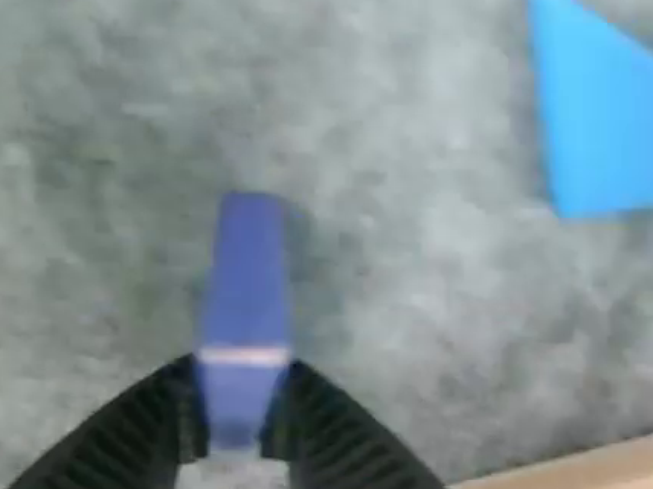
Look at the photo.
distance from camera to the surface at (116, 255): 4.2in
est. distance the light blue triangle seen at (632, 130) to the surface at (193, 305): 2.7in
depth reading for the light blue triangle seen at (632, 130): 3.8in
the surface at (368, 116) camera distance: 4.0in
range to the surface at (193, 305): 4.4in
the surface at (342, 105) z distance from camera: 4.0in
